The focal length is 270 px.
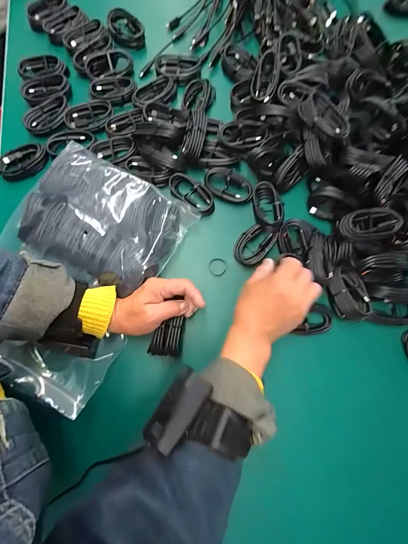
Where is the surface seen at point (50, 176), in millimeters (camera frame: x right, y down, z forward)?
(-210, -131, 374)

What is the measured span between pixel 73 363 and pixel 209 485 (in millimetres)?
232

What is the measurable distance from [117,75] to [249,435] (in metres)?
0.539

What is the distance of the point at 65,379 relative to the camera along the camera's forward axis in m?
0.337

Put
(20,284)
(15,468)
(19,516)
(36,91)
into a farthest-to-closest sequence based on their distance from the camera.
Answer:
1. (36,91)
2. (20,284)
3. (15,468)
4. (19,516)

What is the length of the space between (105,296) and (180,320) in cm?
9.6

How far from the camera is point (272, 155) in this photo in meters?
0.415

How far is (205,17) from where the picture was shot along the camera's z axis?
483 millimetres

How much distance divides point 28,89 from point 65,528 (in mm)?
567

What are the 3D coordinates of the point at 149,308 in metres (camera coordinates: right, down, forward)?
(-0.063, 0.042, 0.314)

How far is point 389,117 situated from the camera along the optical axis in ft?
1.265

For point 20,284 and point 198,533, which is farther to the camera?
point 20,284

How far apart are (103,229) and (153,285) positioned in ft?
0.367

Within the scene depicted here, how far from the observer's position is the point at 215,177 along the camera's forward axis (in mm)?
420

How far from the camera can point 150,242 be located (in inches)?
14.00

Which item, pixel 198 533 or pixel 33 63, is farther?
pixel 33 63

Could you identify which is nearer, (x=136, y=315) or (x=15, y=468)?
(x=15, y=468)

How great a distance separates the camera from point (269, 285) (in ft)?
0.976

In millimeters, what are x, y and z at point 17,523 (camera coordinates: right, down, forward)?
(-109, 147, 156)

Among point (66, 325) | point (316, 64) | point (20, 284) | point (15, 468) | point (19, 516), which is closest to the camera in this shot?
point (19, 516)

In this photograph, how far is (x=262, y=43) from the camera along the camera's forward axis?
1.508ft

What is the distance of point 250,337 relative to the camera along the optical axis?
0.286 m

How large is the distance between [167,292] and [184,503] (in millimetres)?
195
